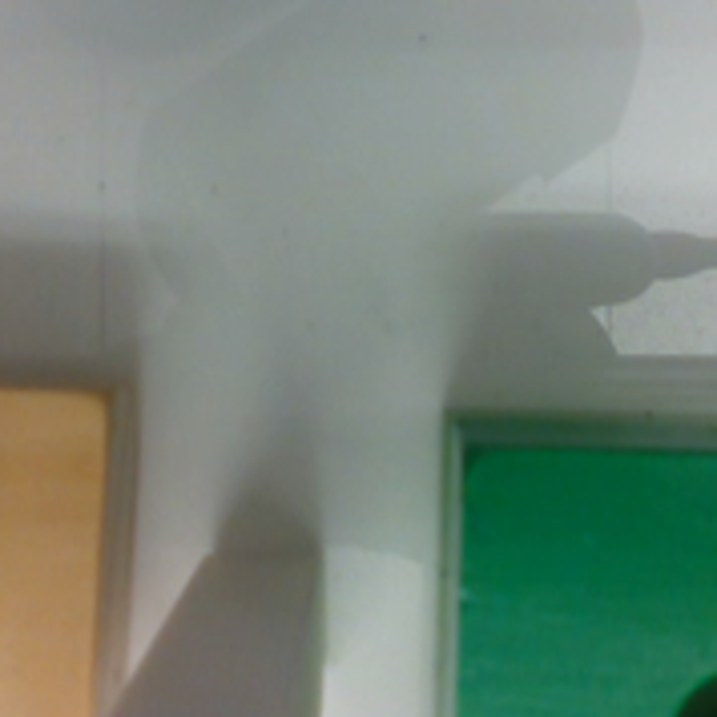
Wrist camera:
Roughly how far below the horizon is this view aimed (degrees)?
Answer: 85
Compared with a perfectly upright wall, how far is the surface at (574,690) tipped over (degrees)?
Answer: 88
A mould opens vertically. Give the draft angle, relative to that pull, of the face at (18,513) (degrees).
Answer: 86
